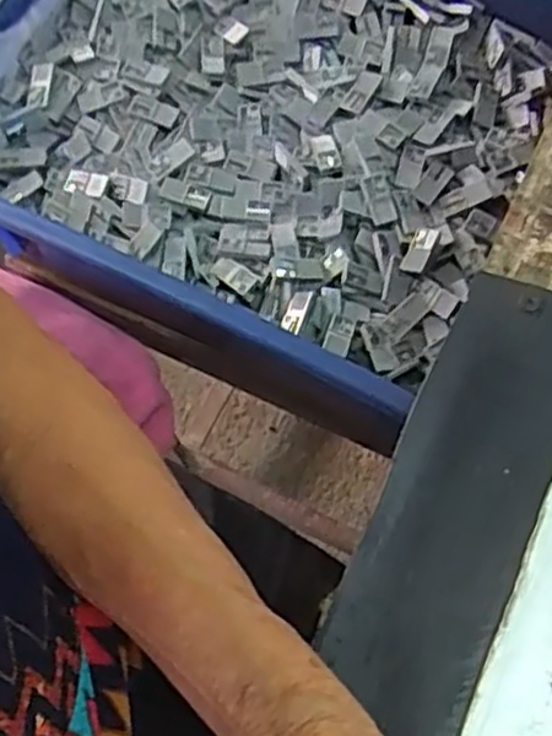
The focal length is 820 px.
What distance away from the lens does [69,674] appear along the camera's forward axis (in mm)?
276

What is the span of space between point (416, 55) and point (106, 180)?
19.8 cm

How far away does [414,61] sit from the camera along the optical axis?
1.693 feet

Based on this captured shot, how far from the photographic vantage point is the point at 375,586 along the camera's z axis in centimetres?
25.7

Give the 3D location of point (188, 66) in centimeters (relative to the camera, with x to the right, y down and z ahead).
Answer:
(-5.2, -17.9, 54.2)

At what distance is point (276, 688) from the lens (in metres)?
0.207

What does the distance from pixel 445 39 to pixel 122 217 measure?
0.732 ft

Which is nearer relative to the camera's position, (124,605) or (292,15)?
(124,605)

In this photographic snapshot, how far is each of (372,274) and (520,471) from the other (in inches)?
8.21

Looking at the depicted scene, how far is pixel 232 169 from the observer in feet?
1.640

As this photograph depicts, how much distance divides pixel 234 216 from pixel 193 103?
90mm

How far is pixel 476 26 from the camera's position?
0.531 metres

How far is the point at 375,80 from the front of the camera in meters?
0.515

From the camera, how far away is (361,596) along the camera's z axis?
10.08 inches

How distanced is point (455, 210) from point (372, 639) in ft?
0.945

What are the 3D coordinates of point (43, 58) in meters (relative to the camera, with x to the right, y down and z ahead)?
(-0.141, -0.186, 0.553)

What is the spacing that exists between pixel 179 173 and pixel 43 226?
0.083m

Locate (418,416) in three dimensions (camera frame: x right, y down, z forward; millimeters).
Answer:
(50, 17, 279)

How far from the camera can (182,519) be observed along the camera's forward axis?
0.246 metres
